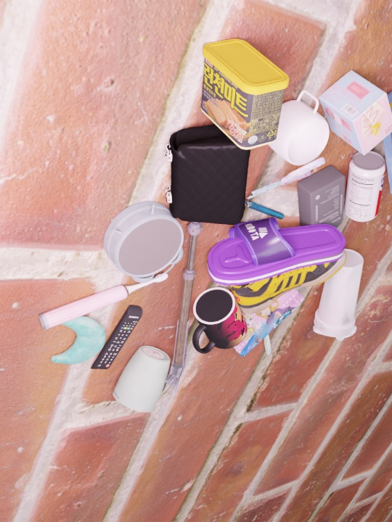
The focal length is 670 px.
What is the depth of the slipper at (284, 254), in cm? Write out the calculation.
Opposite edges: (207, 266), (340, 231)
Real size parallel to the image plane ≈ 24.7 cm
Size in the image = √((340 − 207)² + (266 − 231)²) = 138 px
Depth = focal length × real size / size in the image = 670 × 24.7 / 138 = 119.9 cm
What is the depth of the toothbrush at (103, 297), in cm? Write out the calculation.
Opposite edges: (40, 322), (168, 275)
Real size parallel to the image plane ≈ 22.6 cm
Size in the image = √((168 − 40)² + (322 − 275)²) = 136 px
Depth = focal length × real size / size in the image = 670 × 22.6 / 136 = 111.3 cm
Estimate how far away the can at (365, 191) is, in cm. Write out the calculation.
Opposite edges: (371, 151), (362, 222)
Real size parallel to the image plane ≈ 14.3 cm
Size in the image = √((371 − 362)² + (222 − 151)²) = 72 px
Depth = focal length × real size / size in the image = 670 × 14.3 / 72 = 133.1 cm
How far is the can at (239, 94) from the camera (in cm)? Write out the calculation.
Opposite edges: (244, 40), (244, 149)
Real size parallel to the image plane ≈ 15.5 cm
Size in the image = 149 − 40 = 109 px
Depth = focal length × real size / size in the image = 670 × 15.5 / 109 = 95.3 cm
